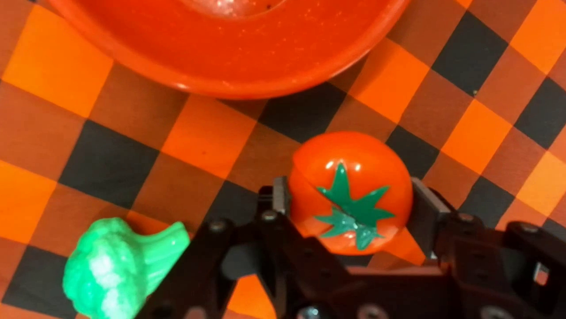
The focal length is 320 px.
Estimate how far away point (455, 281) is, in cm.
8.7
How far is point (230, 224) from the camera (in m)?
0.117
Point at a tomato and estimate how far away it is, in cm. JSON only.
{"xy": [340, 151], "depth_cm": 14.6}
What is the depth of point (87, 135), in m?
0.181
